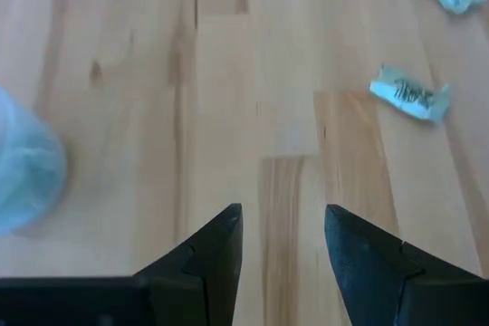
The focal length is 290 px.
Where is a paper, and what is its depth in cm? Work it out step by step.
Location: (421, 102)
Edge pixels: (372, 81), (447, 107)
Apparent size = sqrt((447 - 372)^2 + (107 - 81)^2) = 79 px
Actual size ≈ 5.3 cm
Depth = focal length * actual size / apparent size = 290 * 5.3 / 79 = 19.5 cm
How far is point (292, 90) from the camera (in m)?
0.217
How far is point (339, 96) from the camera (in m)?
0.212
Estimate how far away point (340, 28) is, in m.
0.229
